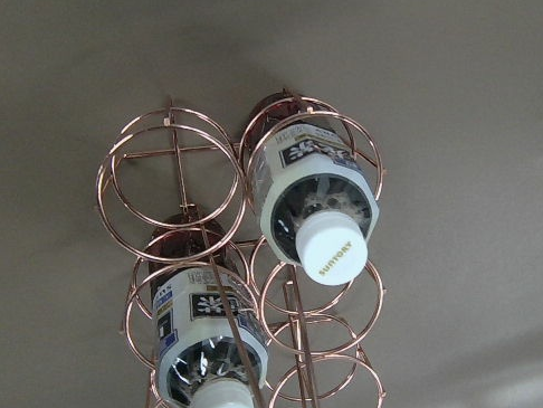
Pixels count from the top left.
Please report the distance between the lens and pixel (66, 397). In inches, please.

18.8 in.

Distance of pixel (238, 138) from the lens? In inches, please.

16.6 in.

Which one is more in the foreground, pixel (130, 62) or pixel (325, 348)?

Pixel (130, 62).

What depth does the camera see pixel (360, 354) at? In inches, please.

20.1 in.

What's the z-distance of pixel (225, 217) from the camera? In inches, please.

17.4 in.

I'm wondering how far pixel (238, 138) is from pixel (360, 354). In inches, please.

9.9 in.

